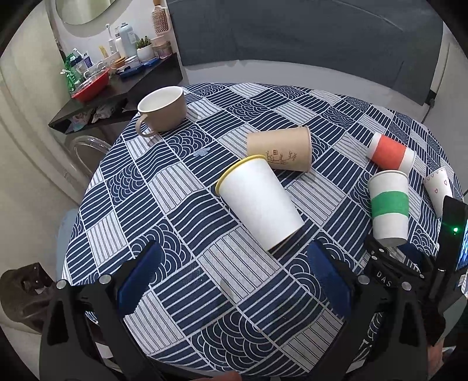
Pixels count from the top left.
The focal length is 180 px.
Query: Compared with 7 cm, is the brown cup @ (279, 149) wider? True or false?
Result: False.
Query: Using the wrist camera's axes, express the position of the brown cup @ (279, 149) relative to the yellow-rimmed cup @ (260, 202) as left/right, up/down and forward/back distances.
Result: Right 3.2 cm / up 6.5 cm / forward 4.6 cm.
